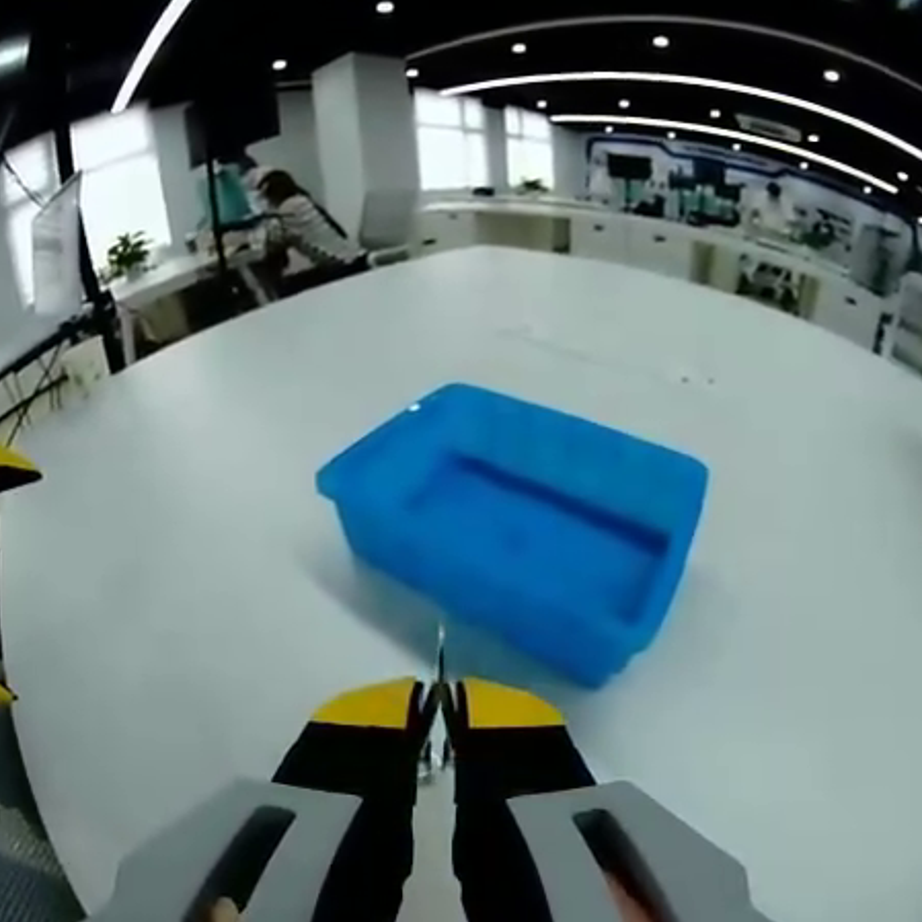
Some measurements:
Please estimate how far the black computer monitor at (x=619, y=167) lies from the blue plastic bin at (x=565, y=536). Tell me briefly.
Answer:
Roughly 5.776 m in a straight line.
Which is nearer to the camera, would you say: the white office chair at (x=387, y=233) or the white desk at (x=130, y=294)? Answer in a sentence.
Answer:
The nearer one is the white desk.
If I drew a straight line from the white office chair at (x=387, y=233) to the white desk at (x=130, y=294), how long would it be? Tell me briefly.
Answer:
Looks like 1.407 m.
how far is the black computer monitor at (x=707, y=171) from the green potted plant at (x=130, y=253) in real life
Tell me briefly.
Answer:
About 5.779 m, straight-line.
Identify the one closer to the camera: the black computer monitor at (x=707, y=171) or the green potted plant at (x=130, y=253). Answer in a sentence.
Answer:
The green potted plant is closer.
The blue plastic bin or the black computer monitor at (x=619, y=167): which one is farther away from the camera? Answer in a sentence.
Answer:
The black computer monitor is the farther one.
